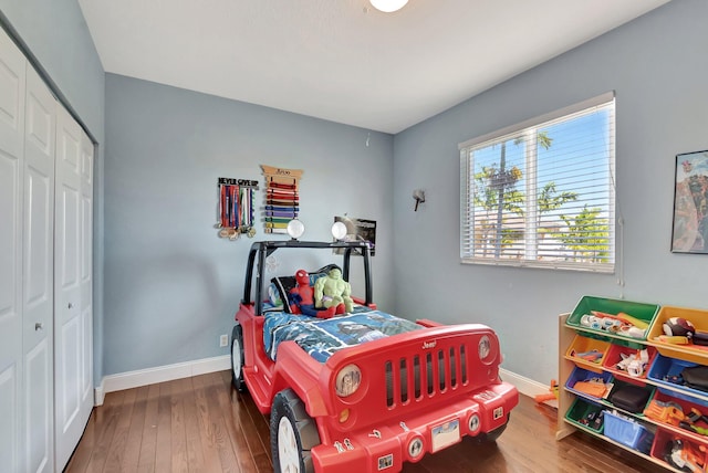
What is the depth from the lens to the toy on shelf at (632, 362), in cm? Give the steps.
Opposite edges: (615, 364), (648, 364)
Actual size across the line of sight ≈ 19.1 cm
Size in the image = 648 − 615 = 33 px
Focal length ≈ 310 px
Distance from the camera = focal length × actual size ÷ size in the image = 310 × 19.1 ÷ 33 = 179.4 cm
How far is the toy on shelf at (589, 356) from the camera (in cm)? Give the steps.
Opposite edges: (571, 351), (602, 357)
Actual size across the line of sight ≈ 21.3 cm
Size in the image = √((602 − 571)² + (357 − 351)²) = 32 px
Distance from the camera = focal length × actual size ÷ size in the image = 310 × 21.3 ÷ 32 = 206.3 cm
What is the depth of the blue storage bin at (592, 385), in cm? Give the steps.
Opposite edges: (567, 379), (612, 387)
Actual size across the line of sight ≈ 30.8 cm
Size in the image = √((612 − 567)² + (387 − 379)²) = 46 px
Distance from the camera = focal length × actual size ÷ size in the image = 310 × 30.8 ÷ 46 = 207.6 cm
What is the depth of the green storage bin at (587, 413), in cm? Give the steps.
Opposite edges: (565, 416), (603, 431)
Actual size across the line of sight ≈ 27.5 cm
Size in the image = √((603 − 565)² + (431 − 416)²) = 41 px
Distance from the camera = focal length × actual size ÷ size in the image = 310 × 27.5 ÷ 41 = 207.9 cm
